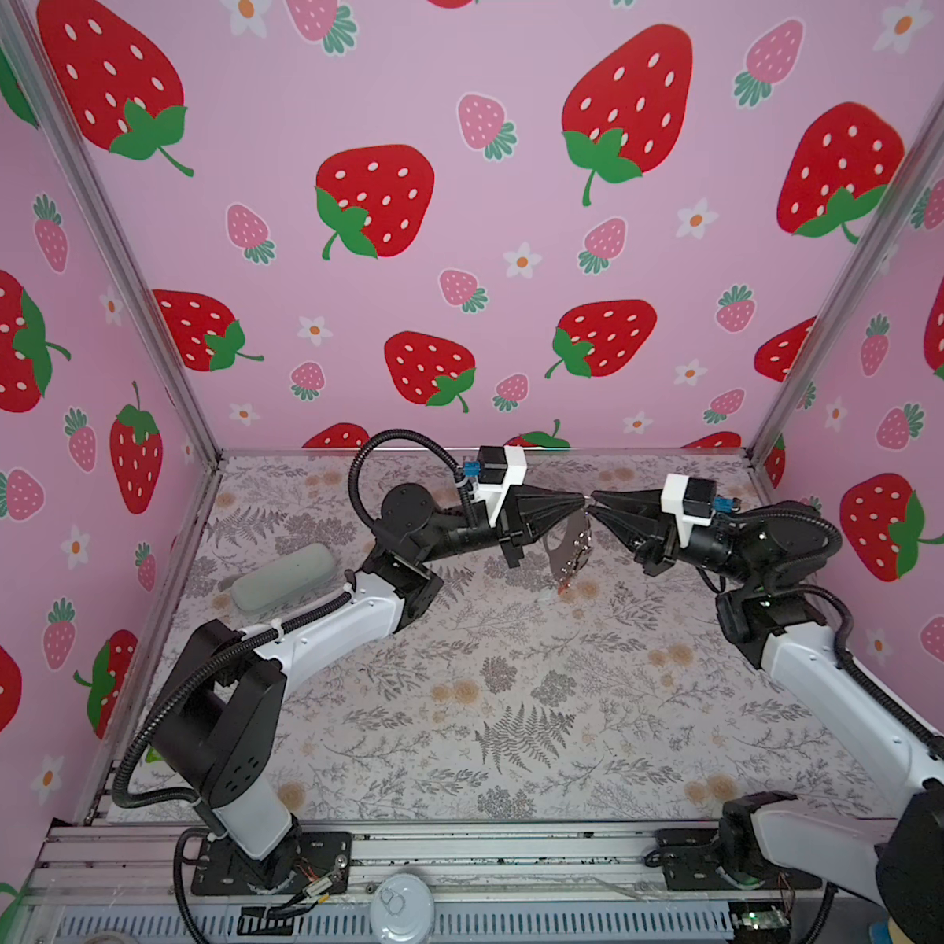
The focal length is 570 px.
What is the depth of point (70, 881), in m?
0.751
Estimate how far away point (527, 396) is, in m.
1.176
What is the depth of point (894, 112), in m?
0.797
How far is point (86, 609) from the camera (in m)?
0.842
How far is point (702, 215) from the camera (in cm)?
90.3
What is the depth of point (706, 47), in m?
0.743
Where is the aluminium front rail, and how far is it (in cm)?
(84, 863), 76.9 cm
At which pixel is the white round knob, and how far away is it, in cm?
(402, 906), 67.7 cm
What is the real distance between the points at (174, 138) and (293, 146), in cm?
16.5
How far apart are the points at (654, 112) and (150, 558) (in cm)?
107.5
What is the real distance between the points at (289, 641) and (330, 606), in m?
0.064
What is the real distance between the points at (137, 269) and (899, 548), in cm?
129.0
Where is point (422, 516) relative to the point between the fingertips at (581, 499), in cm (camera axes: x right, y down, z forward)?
-17.9, 1.8, -6.9
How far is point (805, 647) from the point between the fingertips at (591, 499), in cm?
25.4
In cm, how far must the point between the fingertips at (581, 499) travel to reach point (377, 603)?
25.8
